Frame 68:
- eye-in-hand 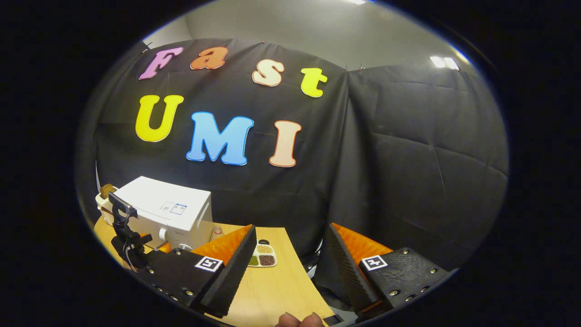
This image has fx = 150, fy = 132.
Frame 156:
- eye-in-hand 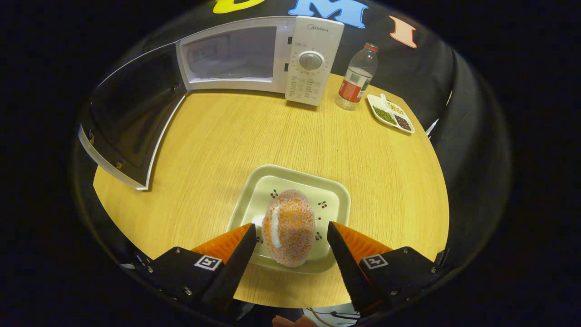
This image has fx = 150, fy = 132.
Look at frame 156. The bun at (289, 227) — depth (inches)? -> 5.0 in.
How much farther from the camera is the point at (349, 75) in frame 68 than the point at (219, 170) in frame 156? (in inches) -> 26.5 in.
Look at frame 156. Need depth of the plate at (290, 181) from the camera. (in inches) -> 8.4 in.
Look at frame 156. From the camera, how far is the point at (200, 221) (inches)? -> 6.4 in.
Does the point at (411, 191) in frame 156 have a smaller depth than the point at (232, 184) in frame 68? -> Yep.
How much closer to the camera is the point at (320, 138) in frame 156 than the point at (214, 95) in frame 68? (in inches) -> 13.2 in.
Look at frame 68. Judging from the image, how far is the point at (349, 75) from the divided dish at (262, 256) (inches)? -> 56.7 in.
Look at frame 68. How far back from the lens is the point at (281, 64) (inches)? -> 27.9 in.
